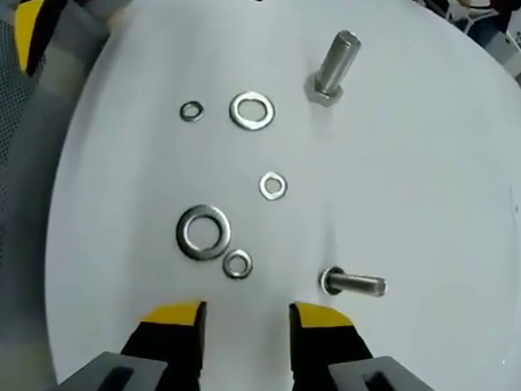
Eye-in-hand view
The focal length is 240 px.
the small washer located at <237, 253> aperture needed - 0.019 meters
